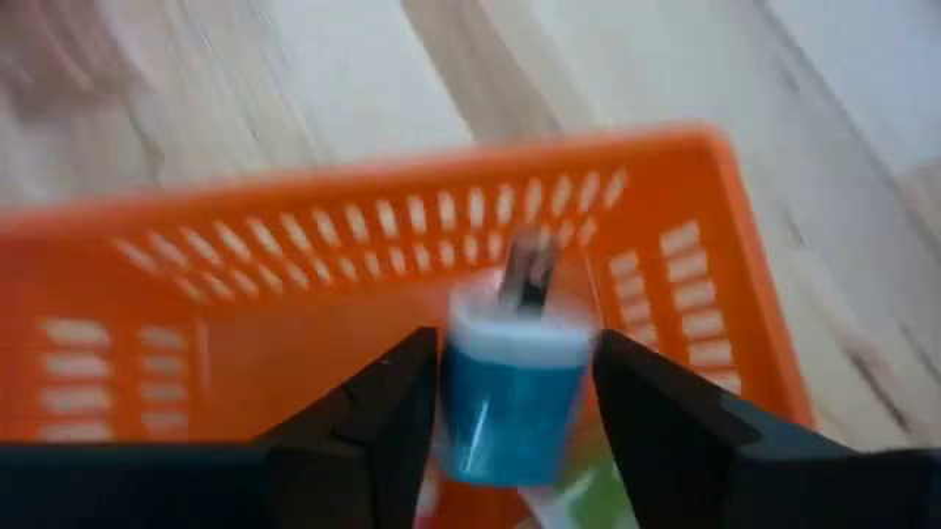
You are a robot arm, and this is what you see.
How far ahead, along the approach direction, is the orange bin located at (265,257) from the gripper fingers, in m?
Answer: 0.013 meters
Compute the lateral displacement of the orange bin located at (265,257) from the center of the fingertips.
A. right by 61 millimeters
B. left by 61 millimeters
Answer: B. left by 61 millimeters
